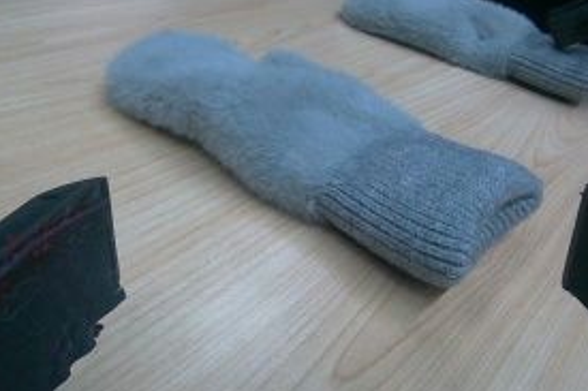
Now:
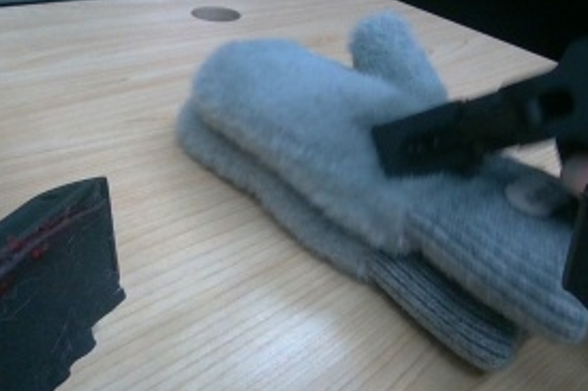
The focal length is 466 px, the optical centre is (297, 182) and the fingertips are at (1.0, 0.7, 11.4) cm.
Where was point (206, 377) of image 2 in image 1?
[153, 331]
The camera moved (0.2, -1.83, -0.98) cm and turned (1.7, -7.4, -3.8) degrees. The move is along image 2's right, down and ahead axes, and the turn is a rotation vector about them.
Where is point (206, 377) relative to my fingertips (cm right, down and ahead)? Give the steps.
Match in image 1: (153, 331)
Lens distortion: small
Corrected for the turn = (153, 331) rotated by (-1.7, 7.4, 3.8) degrees = (206, 334)
Parallax in y = 334 - 377 = -43 px
Pixels from centre = 334 - 182 = 152 px
Depth = (focal length · move down - pixels from centre · move ahead) / parallax = (466 · (-1.83) - 152 · (-0.98)) / (-43) = (-852.78 - (-148.96)) / (-43) = -703.82 / (-43) = 16.4 cm
Right of the camera = (x - centre x) · depth / focal length = (206 - 297) · 16.4 / 466 = -3.2 cm
Down from the camera = (y - centre y) · depth / focal length = (377 - 182) · 16.4 / 466 = 6.9 cm
From the fingertips = (right, down, depth) - fingertips = (-3.2, 6.9, 16.4) - (1.0, 0.7, 11.4) = (-4.2, 6.2, 5.0) cm
If I closed now, would that point be between the fingertips? no
